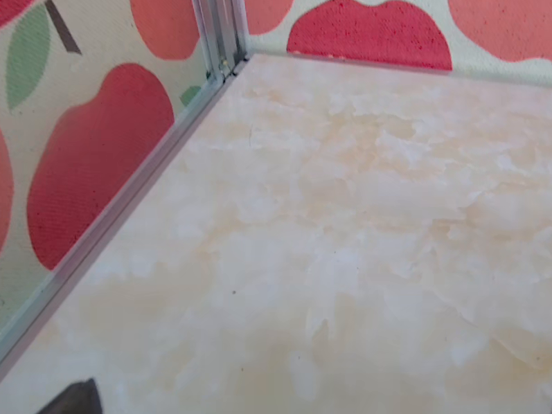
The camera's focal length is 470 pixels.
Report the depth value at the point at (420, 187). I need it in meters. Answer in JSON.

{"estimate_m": 0.333}

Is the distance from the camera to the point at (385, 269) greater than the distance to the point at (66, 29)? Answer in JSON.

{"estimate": false}

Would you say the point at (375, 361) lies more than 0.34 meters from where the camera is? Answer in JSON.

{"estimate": false}

